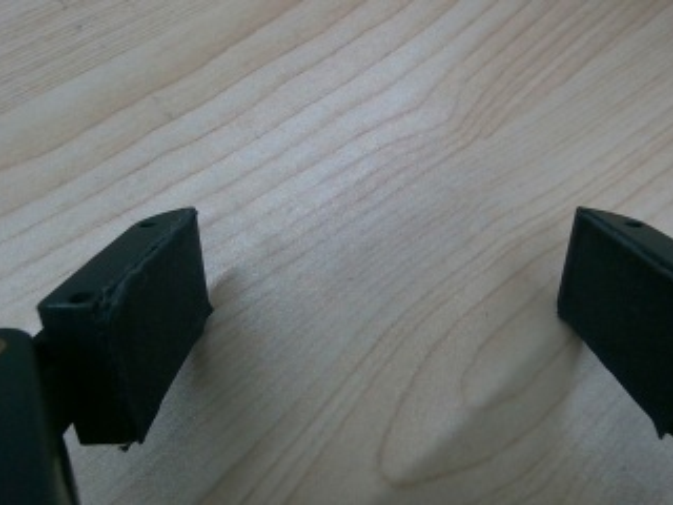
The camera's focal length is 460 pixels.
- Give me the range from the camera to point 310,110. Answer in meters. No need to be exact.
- Seen from the camera, point 310,110 lies at a depth of 0.13 meters.
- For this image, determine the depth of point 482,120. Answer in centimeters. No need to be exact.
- The estimated depth of point 482,120 from the camera is 13 centimeters.
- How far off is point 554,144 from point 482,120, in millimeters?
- The 3D distance between point 482,120 and point 554,144 comes to 20 millimeters.
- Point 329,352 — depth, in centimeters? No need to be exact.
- In camera coordinates, point 329,352 has a depth of 10 centimeters.
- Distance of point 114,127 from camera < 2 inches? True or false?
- False
